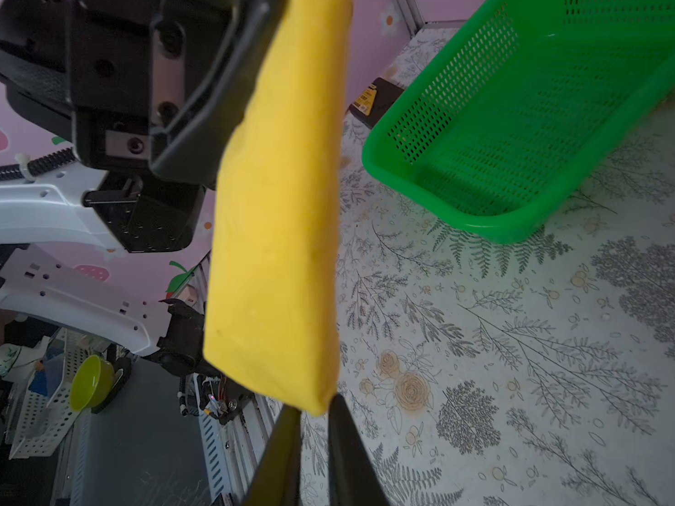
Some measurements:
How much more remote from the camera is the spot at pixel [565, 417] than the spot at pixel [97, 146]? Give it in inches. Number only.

7.0

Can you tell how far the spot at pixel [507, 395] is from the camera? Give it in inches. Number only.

12.4

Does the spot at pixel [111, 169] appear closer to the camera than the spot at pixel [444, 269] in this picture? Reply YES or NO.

YES

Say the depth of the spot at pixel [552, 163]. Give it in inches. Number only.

15.3

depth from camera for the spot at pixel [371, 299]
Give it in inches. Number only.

17.6

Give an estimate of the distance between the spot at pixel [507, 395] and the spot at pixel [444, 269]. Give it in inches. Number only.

5.7

